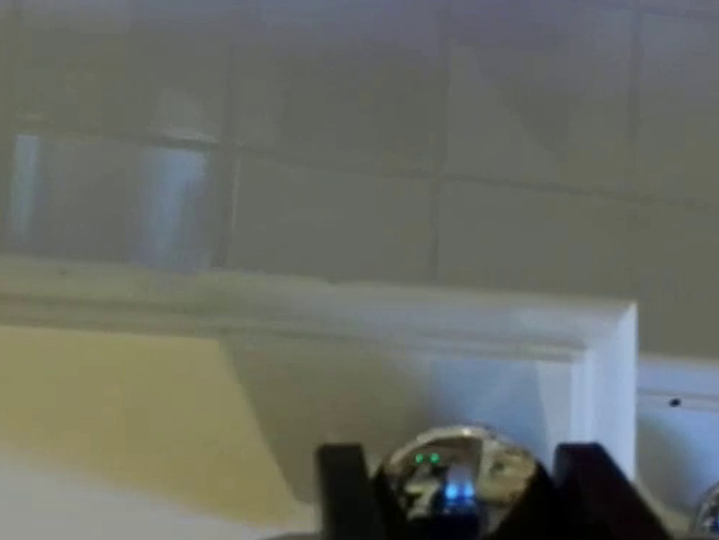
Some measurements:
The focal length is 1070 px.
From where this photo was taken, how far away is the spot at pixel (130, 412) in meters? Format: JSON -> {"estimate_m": 0.210}
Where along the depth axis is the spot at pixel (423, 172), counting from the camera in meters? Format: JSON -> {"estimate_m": 0.609}
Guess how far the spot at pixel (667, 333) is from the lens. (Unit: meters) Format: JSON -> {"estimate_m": 0.630}
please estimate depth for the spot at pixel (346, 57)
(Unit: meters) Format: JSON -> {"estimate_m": 0.610}
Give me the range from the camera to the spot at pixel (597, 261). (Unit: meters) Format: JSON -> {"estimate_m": 0.627}
